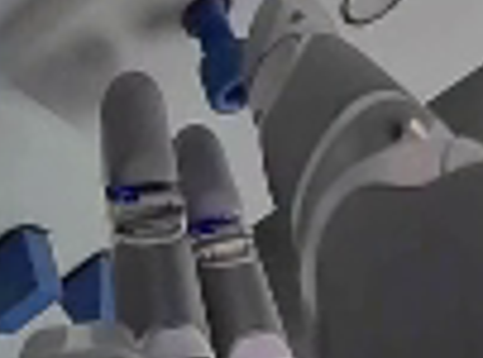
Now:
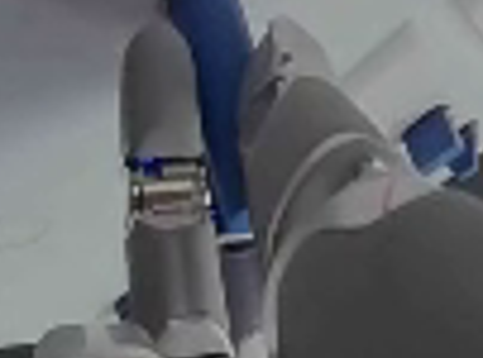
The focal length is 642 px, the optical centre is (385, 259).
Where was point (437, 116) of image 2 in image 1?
[27, 253]
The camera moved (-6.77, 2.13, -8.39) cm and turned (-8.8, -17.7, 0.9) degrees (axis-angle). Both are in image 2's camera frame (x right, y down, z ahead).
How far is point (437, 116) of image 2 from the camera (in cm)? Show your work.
Match in image 1: (27, 253)
Lens distortion: too large to triangulate
Depth by eye ≈ 26.7 cm
